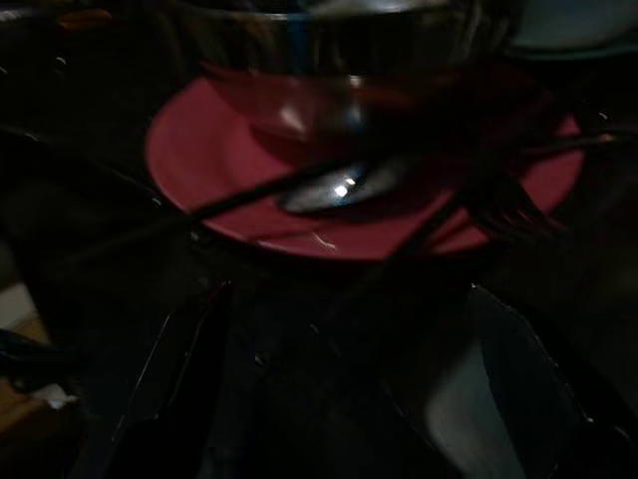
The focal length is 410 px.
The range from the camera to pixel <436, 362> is 128 millimeters.
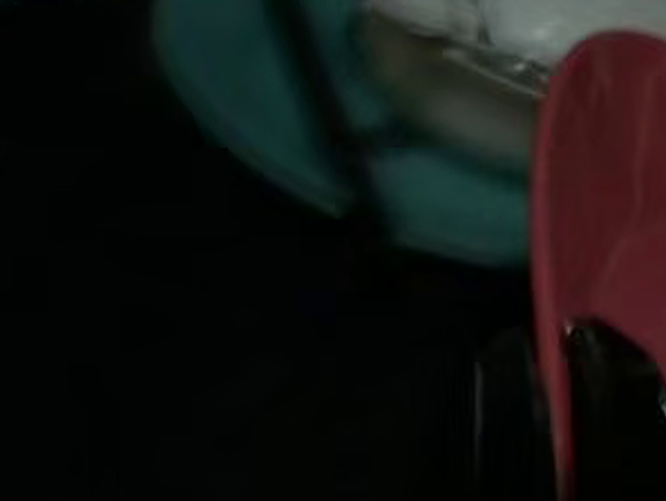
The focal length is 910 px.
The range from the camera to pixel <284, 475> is 202 millimeters.
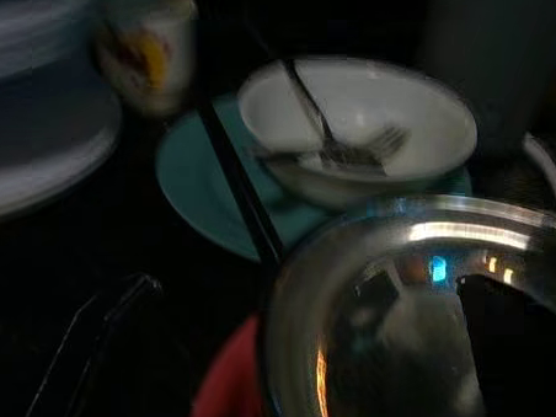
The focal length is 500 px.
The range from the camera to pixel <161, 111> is 422 millimeters.
